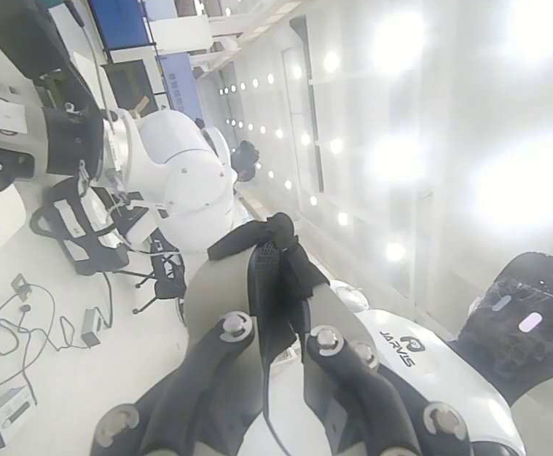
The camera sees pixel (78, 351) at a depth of 79.6 in.
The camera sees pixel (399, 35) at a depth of 183.4 in.
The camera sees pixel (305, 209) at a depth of 298.9 in.
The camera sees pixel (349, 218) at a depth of 249.3 in.
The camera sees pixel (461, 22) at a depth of 152.2 in.
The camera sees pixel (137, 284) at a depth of 140.2 in.
